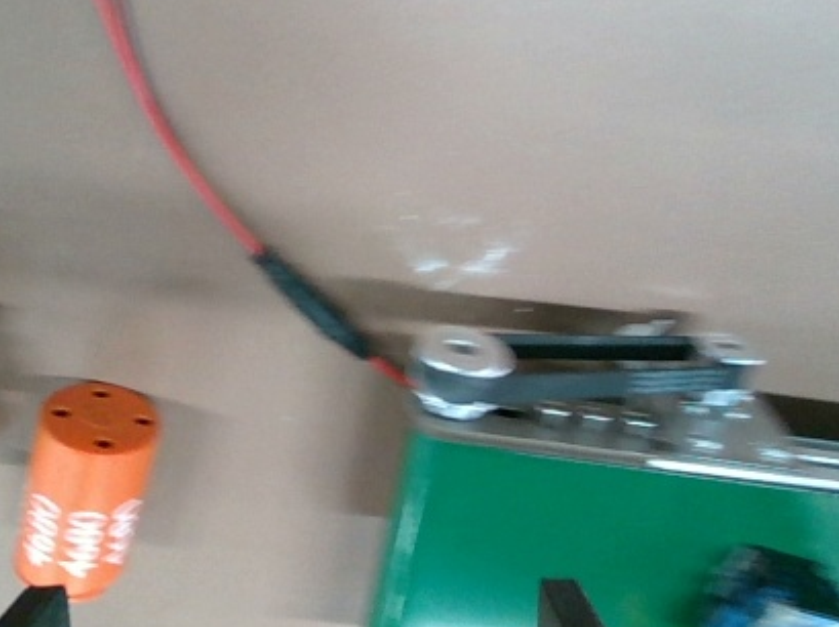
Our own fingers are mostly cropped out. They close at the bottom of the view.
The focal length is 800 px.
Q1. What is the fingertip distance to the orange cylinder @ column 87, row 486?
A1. 16.0 cm.

